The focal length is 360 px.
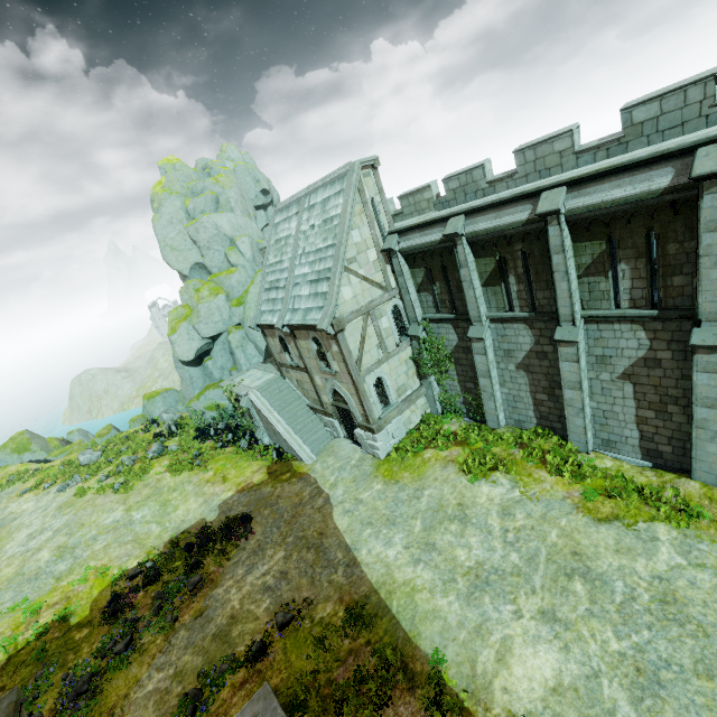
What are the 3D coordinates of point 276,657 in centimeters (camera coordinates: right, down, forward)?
(-258, 935, 1123)

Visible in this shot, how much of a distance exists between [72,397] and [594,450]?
8625 centimetres

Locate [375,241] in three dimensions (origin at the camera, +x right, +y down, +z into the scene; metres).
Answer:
(0.83, -5.60, 17.16)

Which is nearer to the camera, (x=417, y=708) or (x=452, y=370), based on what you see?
(x=417, y=708)

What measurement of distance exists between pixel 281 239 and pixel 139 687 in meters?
20.3

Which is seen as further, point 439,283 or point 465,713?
point 439,283

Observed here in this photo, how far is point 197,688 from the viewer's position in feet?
36.3

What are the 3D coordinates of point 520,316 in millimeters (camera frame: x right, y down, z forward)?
(6445, -1673, 14273)

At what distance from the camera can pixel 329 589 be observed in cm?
1286

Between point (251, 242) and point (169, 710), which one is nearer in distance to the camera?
point (169, 710)

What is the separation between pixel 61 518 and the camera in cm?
2169

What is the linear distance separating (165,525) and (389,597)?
1401 cm

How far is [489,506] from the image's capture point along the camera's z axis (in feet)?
44.0

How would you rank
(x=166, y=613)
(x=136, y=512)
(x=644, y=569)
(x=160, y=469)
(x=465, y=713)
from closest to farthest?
(x=465, y=713) < (x=644, y=569) < (x=166, y=613) < (x=136, y=512) < (x=160, y=469)

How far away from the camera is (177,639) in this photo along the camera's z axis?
13039mm

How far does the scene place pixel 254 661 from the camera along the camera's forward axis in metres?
11.3

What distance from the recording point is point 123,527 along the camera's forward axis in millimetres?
19703

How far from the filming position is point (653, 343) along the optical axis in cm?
1138

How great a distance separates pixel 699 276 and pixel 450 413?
11985 millimetres

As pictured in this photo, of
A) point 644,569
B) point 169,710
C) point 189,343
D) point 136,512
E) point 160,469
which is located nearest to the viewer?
point 644,569

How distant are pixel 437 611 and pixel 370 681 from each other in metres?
2.63

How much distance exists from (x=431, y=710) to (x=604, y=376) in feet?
37.5

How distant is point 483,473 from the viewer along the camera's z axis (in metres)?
14.8
